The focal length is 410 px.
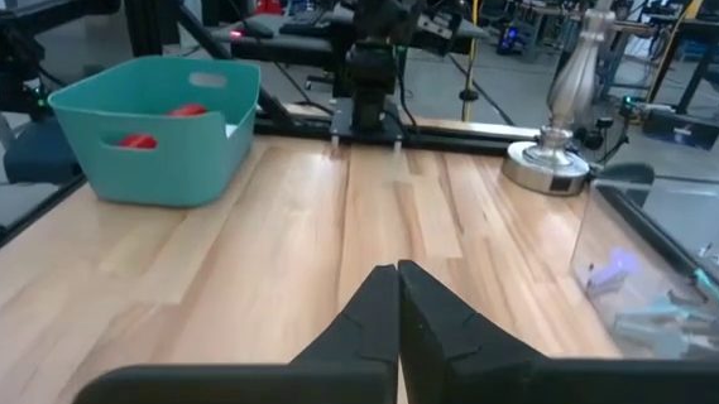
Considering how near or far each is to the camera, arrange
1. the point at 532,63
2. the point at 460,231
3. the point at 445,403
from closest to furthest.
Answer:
1. the point at 445,403
2. the point at 460,231
3. the point at 532,63

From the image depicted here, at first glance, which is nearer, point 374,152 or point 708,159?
point 374,152

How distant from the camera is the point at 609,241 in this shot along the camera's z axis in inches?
15.39

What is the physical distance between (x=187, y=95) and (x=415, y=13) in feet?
1.281

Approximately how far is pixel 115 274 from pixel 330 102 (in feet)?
1.893

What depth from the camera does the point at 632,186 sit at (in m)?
0.429

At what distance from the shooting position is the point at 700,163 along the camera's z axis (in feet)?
10.834

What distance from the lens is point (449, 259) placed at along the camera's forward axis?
451mm

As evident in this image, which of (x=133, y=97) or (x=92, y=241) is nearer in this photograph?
(x=92, y=241)

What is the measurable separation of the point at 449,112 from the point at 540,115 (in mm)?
1096

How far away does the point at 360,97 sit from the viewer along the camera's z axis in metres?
0.691

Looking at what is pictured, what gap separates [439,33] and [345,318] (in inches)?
19.98

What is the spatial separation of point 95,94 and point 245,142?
7.55 inches

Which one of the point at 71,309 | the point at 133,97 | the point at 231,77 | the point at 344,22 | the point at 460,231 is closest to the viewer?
the point at 71,309

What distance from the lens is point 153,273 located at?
0.386 m

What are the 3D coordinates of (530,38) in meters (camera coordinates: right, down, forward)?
(2.259, -2.167, 5.420)

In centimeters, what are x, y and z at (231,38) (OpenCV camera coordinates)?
(-35.8, -45.8, 114.7)

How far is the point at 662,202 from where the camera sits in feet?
1.453

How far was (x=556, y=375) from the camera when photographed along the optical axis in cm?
3.7

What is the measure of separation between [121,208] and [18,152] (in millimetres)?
1358

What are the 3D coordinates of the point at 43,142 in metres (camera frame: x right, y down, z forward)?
(-1.195, -0.227, 1.533)

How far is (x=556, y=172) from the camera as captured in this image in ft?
1.988

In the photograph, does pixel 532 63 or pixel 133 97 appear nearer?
pixel 133 97
